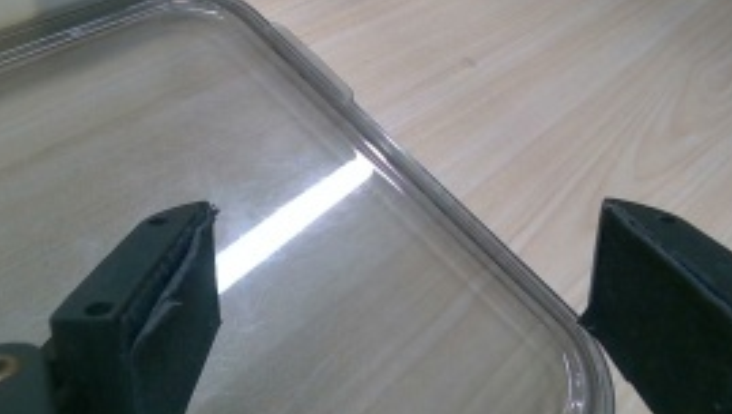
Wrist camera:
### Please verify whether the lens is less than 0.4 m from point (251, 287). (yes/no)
Yes.

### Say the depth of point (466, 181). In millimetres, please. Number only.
209

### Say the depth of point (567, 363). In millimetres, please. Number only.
177

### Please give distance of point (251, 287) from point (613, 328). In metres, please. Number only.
0.096

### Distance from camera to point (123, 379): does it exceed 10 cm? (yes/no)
No.

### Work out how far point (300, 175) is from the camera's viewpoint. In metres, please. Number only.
0.185

